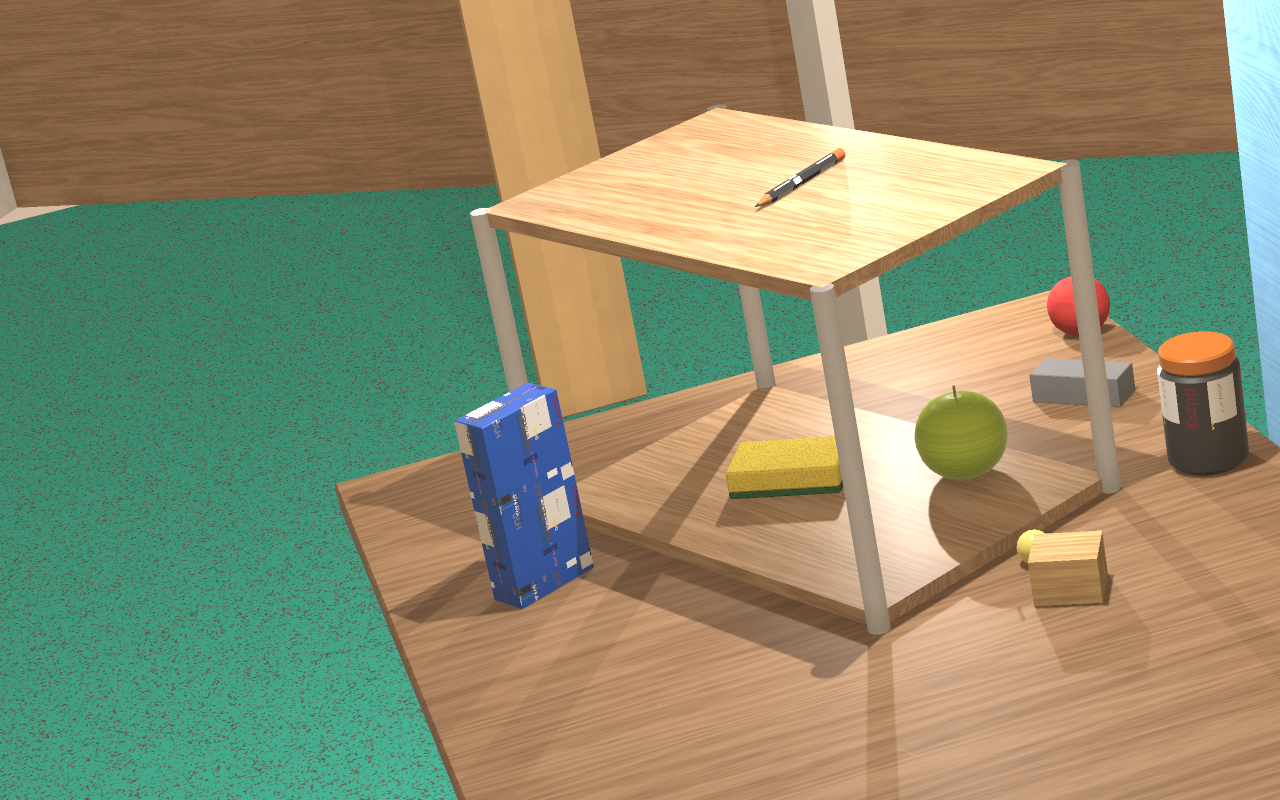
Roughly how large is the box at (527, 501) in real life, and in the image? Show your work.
Physical size: about 18.2 cm
Edge pixels: (503, 396), (548, 593)
Size in the image = sqrt((548 - 503)^2 + (593 - 396)^2) = 202 px
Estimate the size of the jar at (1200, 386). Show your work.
Physical size: about 12.4 cm
Edge pixels: (1194, 332), (1211, 474)
Size in the image = sqrt((1211 - 1194)^2 + (474 - 332)^2) = 143 px
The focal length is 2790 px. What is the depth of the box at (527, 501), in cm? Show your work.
Depth = focal length * physical size / size in the image = 2790 * 18.2 / 202 = 251.4 cm
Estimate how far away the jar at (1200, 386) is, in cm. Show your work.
Depth = focal length * physical size / size in the image = 2790 * 12.4 / 143 = 241.9 cm
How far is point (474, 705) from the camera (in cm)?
228.0
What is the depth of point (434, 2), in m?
6.247
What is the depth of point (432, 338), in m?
5.550
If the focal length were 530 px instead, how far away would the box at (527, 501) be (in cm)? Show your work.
Depth = focal length * physical size / size in the image = 530 * 18.2 / 202 = 47.8 cm
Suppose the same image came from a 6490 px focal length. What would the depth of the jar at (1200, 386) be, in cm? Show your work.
Depth = focal length * physical size / size in the image = 6490 * 12.4 / 143 = 562.8 cm
